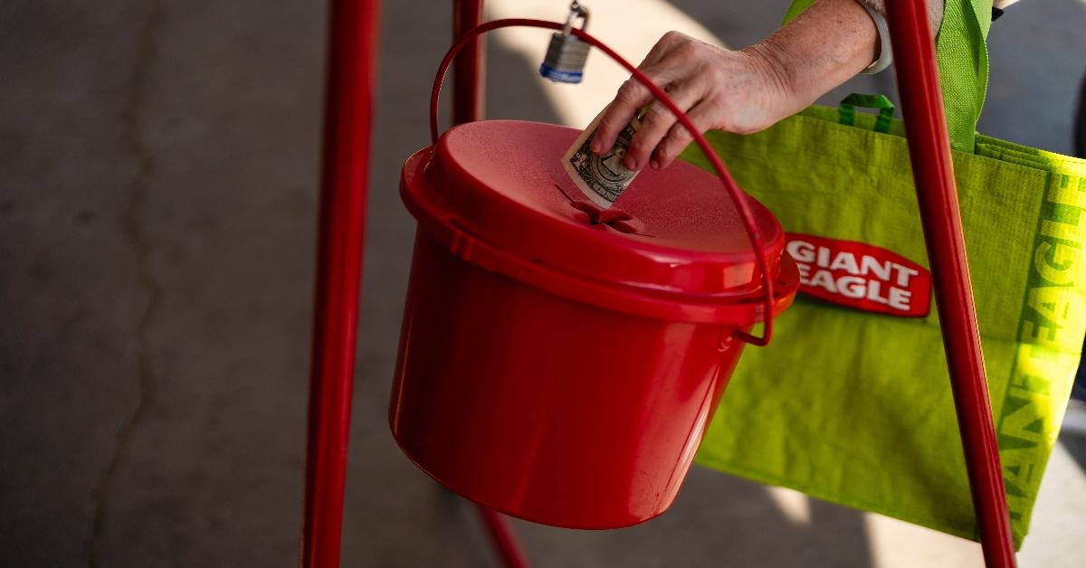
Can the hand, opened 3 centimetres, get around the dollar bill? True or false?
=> False
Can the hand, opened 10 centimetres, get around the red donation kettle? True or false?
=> False
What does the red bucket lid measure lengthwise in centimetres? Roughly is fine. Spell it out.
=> Twenty-six centimetres
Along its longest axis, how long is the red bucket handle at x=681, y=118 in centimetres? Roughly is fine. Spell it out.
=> Twenty-five centimetres
